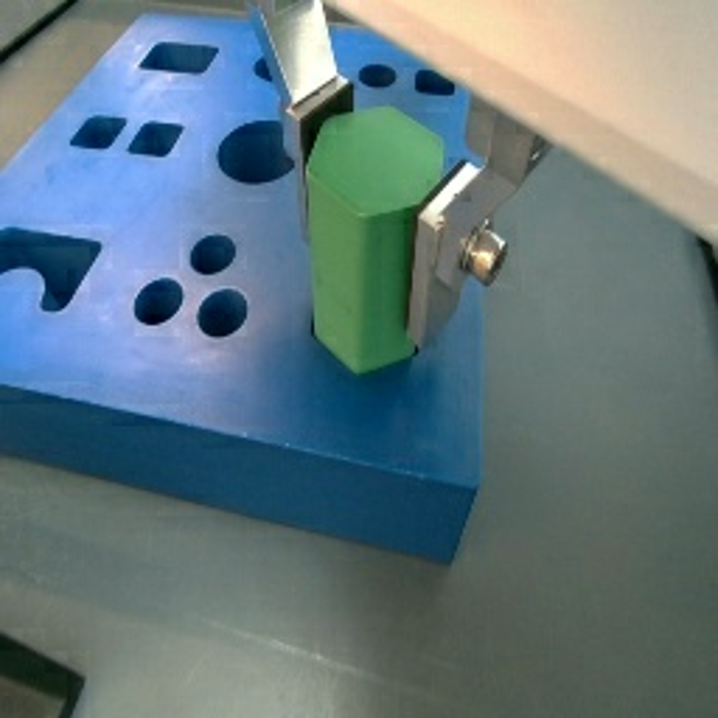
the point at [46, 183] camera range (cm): 21.3
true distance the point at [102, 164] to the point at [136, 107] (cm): 4.1
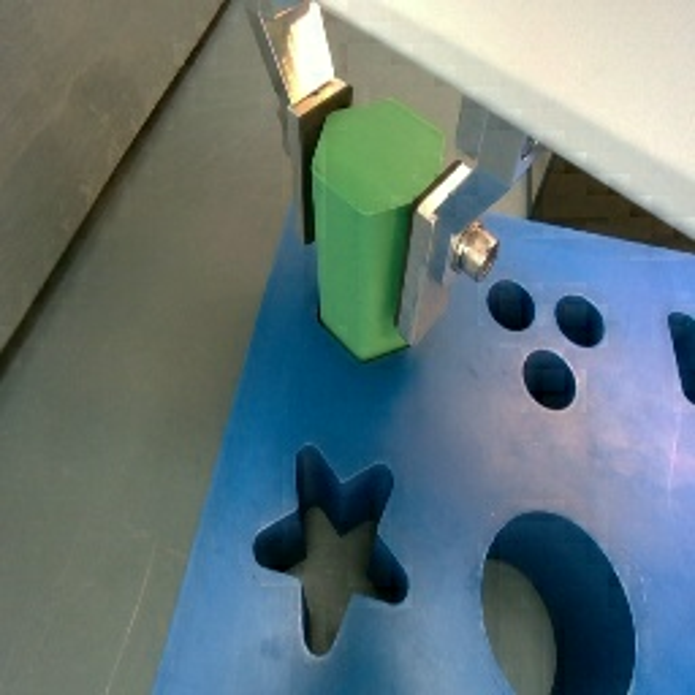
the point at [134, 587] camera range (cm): 17.0
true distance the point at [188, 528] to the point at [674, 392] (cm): 19.1
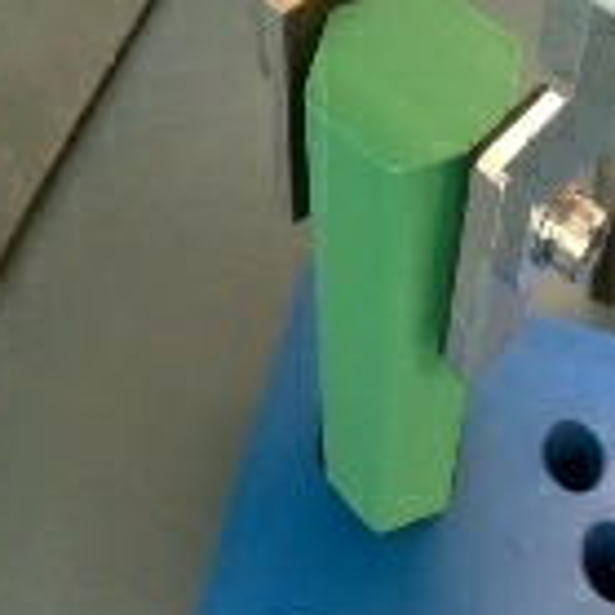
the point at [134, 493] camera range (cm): 25.9
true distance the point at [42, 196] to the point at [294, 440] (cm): 18.9
